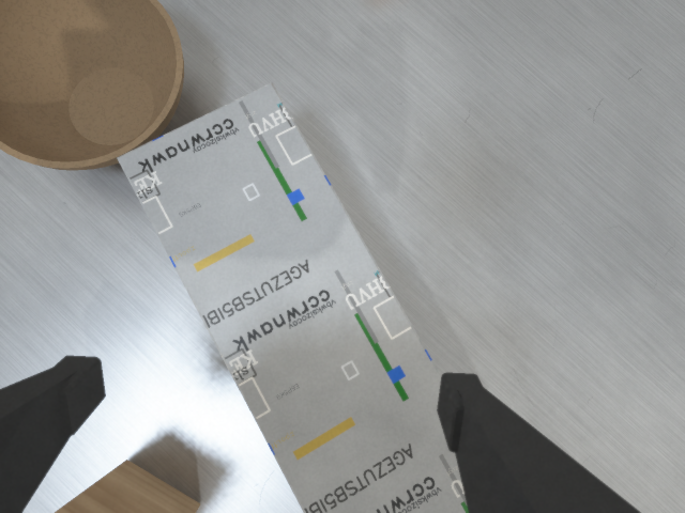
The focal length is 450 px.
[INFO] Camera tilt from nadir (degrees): 9
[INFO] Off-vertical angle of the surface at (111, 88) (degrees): 90
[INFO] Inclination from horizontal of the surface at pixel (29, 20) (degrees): 63
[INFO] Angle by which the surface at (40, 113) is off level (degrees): 51
